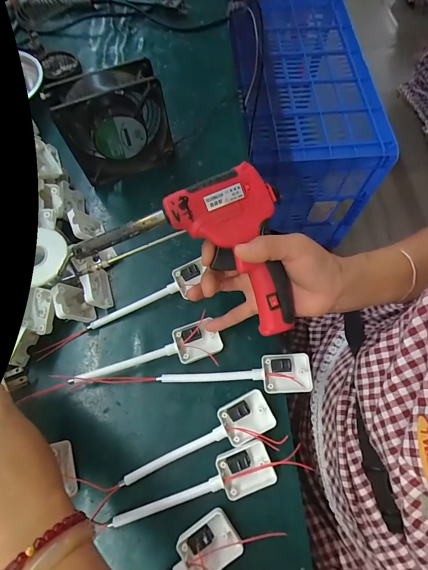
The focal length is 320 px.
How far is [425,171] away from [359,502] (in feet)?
4.788

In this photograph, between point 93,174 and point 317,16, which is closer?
point 93,174

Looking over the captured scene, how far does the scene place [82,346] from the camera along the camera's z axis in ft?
1.168

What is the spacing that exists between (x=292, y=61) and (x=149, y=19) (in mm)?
484

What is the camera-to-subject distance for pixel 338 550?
338 mm

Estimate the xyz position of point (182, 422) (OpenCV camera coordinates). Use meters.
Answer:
(-0.032, 0.137, 0.323)

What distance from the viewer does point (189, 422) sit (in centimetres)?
32.3

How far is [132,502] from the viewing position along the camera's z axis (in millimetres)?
296

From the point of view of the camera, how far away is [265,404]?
0.314 m

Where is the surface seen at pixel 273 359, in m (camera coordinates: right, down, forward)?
(0.062, 0.077, 0.334)

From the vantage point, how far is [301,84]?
84.6cm

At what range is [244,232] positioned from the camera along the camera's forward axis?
0.275 m

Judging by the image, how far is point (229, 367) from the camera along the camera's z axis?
0.336m

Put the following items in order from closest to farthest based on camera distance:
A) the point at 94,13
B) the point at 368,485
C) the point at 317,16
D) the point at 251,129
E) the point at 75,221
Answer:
the point at 368,485 < the point at 75,221 < the point at 94,13 < the point at 251,129 < the point at 317,16

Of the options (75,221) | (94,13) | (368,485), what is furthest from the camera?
(94,13)

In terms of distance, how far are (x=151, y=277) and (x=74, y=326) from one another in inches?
3.98

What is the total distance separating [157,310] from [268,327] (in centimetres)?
13.6

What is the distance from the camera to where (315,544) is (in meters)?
0.347

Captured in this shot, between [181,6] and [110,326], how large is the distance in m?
0.554

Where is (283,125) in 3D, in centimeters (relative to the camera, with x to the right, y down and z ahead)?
(17.1, -39.1, 79.9)

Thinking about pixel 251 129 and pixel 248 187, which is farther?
pixel 251 129

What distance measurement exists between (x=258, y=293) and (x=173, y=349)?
108 mm

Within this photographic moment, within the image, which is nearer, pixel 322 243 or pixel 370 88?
pixel 370 88
